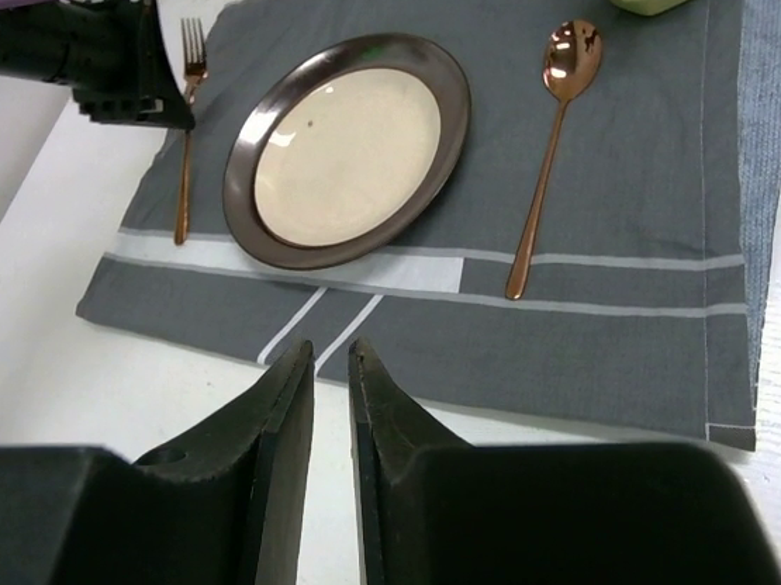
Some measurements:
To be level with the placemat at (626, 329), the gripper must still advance 3.7 inches.
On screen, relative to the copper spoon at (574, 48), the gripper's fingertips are lower.
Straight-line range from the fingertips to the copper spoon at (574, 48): 13.3 inches.
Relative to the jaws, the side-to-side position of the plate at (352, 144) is 0.3 inches to the right.
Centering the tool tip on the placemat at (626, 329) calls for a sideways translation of 6.3 inches to the right.
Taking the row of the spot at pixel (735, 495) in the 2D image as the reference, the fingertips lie above it.
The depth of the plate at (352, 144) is 18.3 inches.
